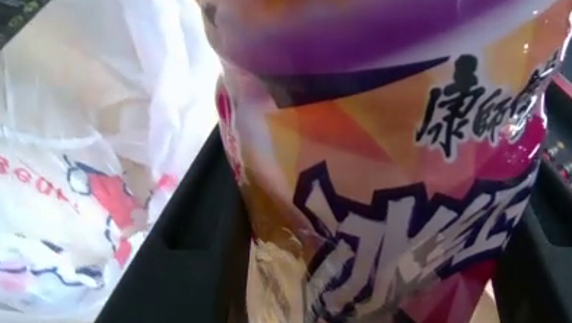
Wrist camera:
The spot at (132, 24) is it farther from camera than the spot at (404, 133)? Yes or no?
Yes

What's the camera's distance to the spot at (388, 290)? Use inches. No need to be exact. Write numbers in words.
Three inches

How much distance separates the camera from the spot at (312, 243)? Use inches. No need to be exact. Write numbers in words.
Three inches

